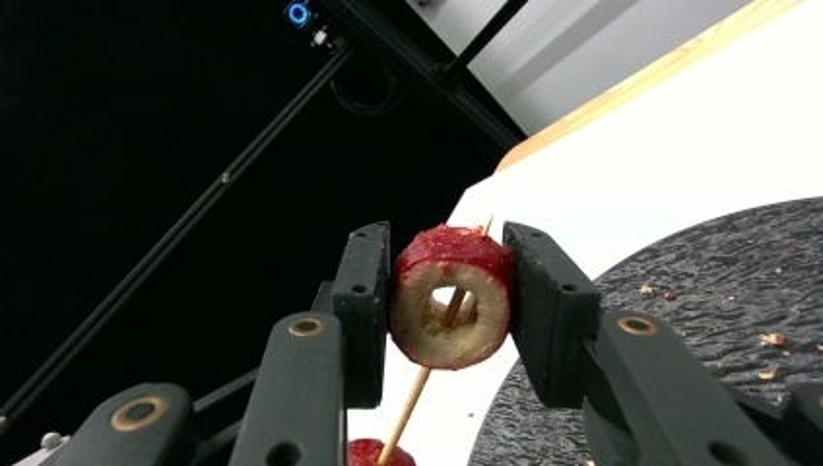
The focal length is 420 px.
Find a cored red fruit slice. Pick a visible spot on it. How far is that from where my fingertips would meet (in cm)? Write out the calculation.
Where the fingertips would meet: at (444, 257), depth ≈ 11.2 cm
Cored red fruit slice: at (453, 257), depth ≈ 9.2 cm
Ahead = object depth - fingertip depth = 9.2 - 11.2 = -2.0 cm
Right of the fingertips ≈ 0.0 cm
Down from the fingertips ≈ -0.1 cm
Total distance = √(ahead² + right² + down²) = √((-2.0)² + 0.0² + (-0.1)²) = 2.0 cm
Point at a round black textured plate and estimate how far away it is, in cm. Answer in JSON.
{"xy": [738, 266], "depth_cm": 15.8}
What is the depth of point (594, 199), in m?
0.31
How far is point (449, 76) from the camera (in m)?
1.42
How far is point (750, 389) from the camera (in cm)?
13.5
